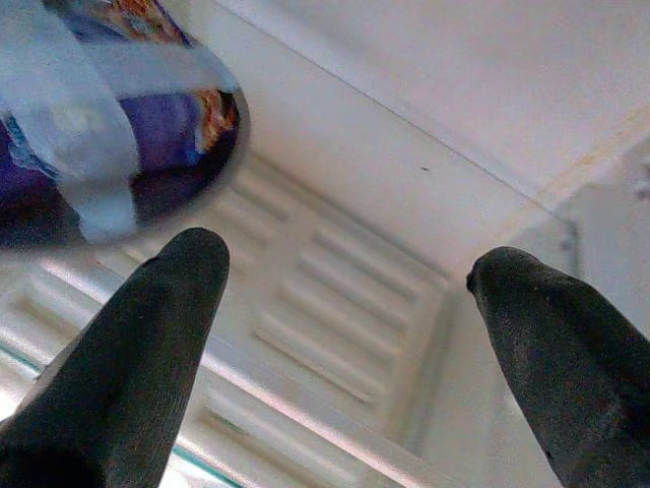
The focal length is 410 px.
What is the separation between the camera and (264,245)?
0.348m

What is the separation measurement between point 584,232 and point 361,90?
7.26 inches

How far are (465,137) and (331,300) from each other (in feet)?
0.538

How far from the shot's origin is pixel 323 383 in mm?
306

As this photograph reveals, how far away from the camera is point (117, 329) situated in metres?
0.062

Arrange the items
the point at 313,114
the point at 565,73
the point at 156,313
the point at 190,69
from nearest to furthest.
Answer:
the point at 156,313 < the point at 190,69 < the point at 565,73 < the point at 313,114

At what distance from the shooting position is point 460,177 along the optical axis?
304 millimetres

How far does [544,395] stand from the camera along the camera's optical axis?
0.236ft

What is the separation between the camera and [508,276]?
8.7 cm

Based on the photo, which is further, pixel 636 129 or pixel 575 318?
pixel 636 129

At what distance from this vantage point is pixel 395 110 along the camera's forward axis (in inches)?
11.55

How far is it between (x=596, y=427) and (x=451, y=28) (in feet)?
0.800

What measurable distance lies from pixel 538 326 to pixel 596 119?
225 mm

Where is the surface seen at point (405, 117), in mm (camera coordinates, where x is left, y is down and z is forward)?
(-58, -88, 293)

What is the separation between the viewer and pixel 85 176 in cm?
14.0

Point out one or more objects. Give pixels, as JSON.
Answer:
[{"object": "ribbed clear glass shelf", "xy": [335, 304]}]

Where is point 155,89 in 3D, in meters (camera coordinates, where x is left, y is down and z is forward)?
(0.064, -0.057, 0.155)
